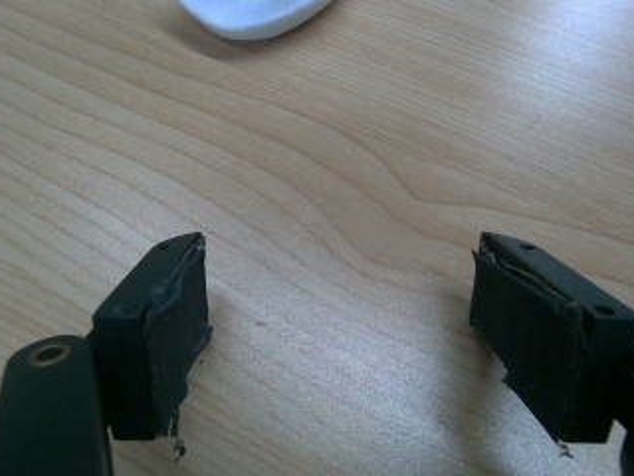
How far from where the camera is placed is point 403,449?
93 mm

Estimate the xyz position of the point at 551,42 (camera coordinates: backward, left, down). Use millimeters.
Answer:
(-162, -87, -73)

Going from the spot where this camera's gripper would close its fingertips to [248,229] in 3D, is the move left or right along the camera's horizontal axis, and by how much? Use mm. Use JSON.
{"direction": "left", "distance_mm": 24}

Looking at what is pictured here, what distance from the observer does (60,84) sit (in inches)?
5.75

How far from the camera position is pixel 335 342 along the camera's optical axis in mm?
104

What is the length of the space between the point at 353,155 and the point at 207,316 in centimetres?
6.5

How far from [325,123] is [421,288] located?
0.06m

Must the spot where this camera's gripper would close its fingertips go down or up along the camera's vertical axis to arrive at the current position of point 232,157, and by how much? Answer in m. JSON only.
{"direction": "up", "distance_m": 0.033}

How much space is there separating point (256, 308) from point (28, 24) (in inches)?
5.92

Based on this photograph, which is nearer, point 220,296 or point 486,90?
point 220,296

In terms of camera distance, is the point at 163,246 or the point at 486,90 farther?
the point at 486,90

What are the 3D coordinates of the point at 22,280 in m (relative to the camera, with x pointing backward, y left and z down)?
(-0.110, 0.078, 0.011)

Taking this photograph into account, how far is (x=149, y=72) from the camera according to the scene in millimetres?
149

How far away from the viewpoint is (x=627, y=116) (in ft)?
0.47

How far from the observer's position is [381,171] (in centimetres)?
13.0

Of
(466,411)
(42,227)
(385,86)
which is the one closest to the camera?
(466,411)

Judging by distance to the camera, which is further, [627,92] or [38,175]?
[627,92]

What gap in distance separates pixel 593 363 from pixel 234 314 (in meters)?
0.07

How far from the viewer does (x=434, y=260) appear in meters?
0.12

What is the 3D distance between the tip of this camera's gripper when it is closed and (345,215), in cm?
1.8

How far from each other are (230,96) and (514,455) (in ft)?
0.42

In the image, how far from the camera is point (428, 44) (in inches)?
6.30

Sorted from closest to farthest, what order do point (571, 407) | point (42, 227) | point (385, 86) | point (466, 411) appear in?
point (571, 407), point (466, 411), point (42, 227), point (385, 86)

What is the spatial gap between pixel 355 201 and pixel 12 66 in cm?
13.4

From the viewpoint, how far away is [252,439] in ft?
0.30

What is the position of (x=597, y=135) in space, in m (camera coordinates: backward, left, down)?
(-0.139, -0.089, -0.032)

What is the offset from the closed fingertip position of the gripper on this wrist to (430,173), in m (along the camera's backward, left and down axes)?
(-0.017, -0.029, -0.028)
